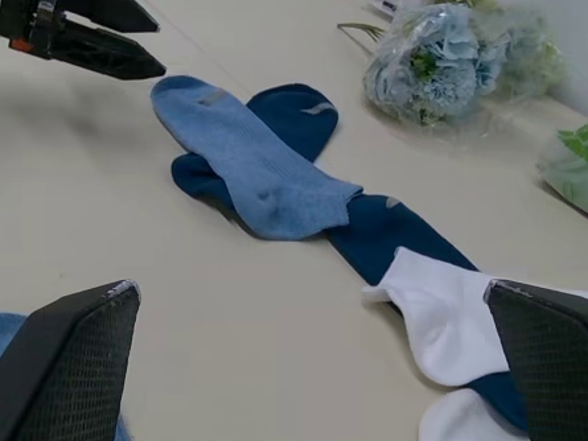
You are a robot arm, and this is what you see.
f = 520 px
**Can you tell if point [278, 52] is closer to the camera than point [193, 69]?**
no

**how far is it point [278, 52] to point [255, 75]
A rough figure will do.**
0.08 metres

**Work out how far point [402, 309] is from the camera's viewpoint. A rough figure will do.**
0.28 metres

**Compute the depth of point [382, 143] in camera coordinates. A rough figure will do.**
0.47 metres

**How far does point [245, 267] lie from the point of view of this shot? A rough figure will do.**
0.30 metres

